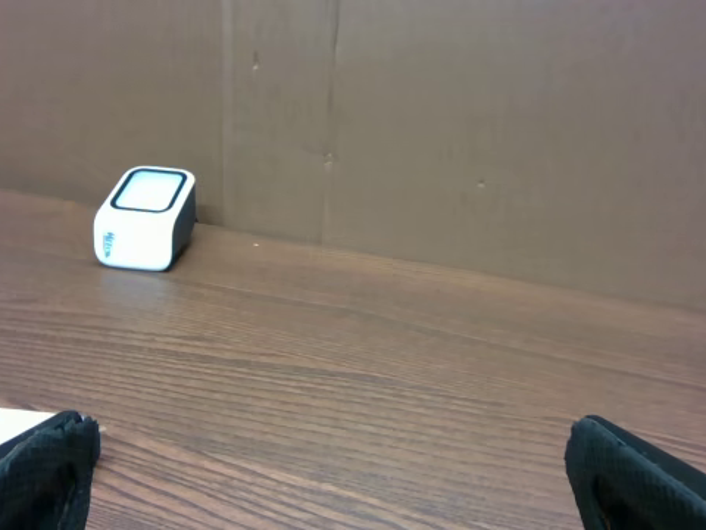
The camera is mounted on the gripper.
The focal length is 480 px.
Comparing the scanner at (x=146, y=218) with pixel (x=333, y=417), the nearer to the camera is pixel (x=333, y=417).
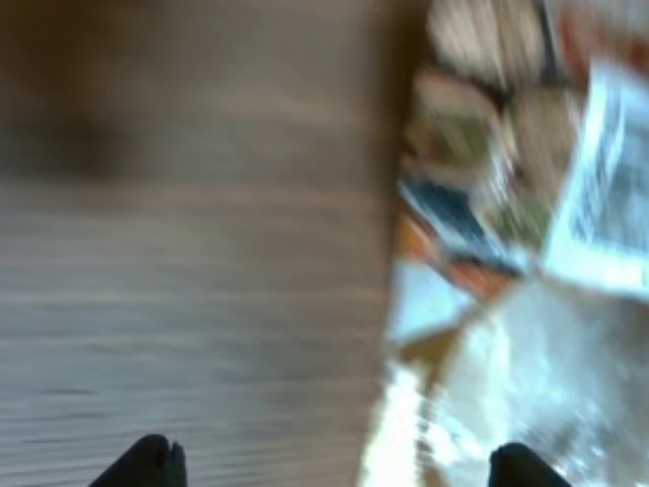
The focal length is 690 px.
Comparing the white printed label at (x=645, y=195) with pixel (x=390, y=329), the nearer to the camera is the white printed label at (x=645, y=195).
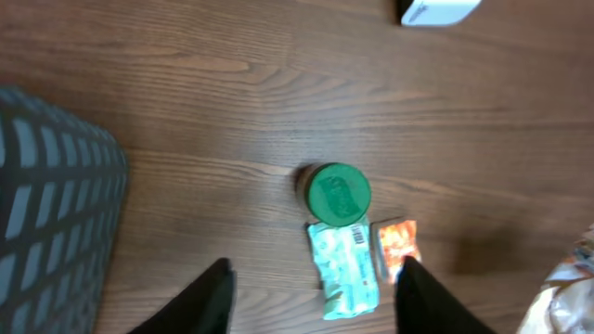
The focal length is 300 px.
Comparing the teal packet at (x=348, y=269) with the grey basket at (x=52, y=186), the nearer to the camera is the grey basket.
